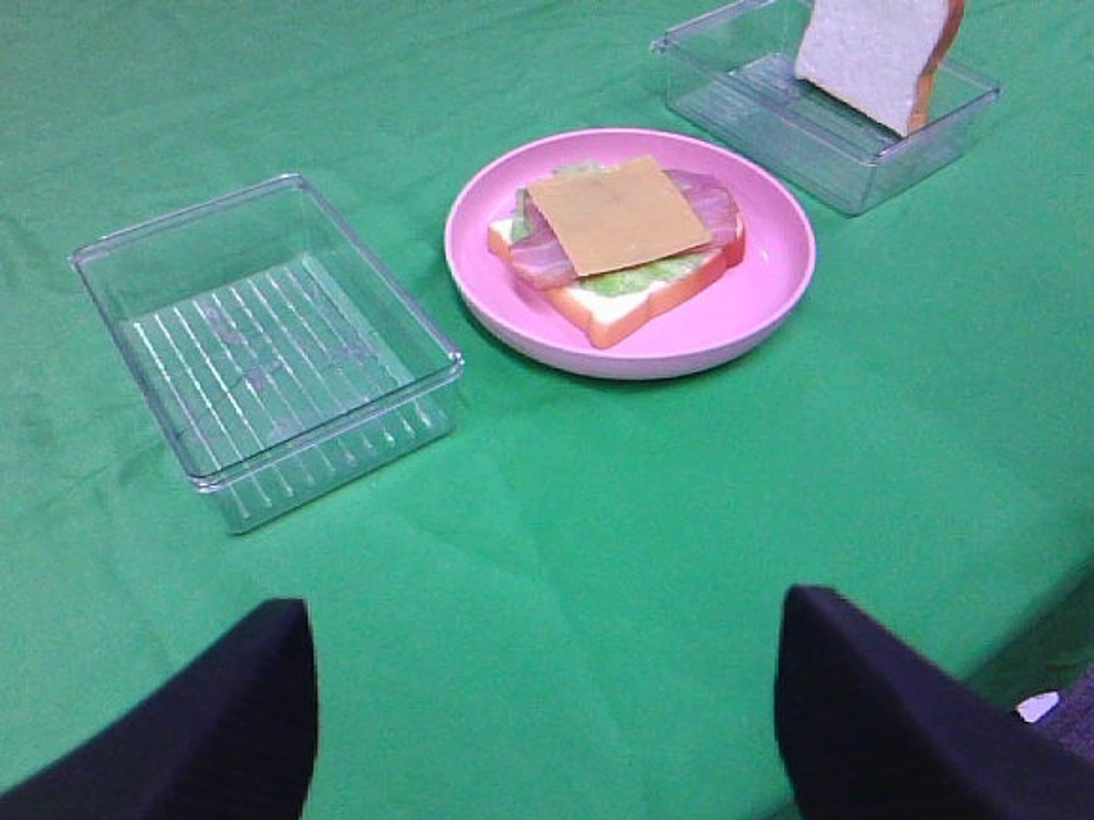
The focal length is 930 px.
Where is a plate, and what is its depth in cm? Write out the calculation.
Pixel: (722, 322)
Opposite edges: (446, 254), (815, 254)
Size in the image = 815 - 446 = 369 px
Physical size ≈ 20.8 cm
Distance from the camera = focal length * physical size / size in the image = 930 * 20.8 / 369 = 52.4 cm
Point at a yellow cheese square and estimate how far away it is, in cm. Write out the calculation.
Pixel: (622, 216)
Opposite edges: (555, 230), (683, 198)
Size in the image = sqrt((683 - 555)^2 + (230 - 198)^2) = 132 px
Physical size ≈ 8.0 cm
Distance from the camera = focal length * physical size / size in the image = 930 * 8.0 / 132 = 56.4 cm
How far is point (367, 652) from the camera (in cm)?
39.5
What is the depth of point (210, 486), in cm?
39.7
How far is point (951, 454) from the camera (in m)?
0.466
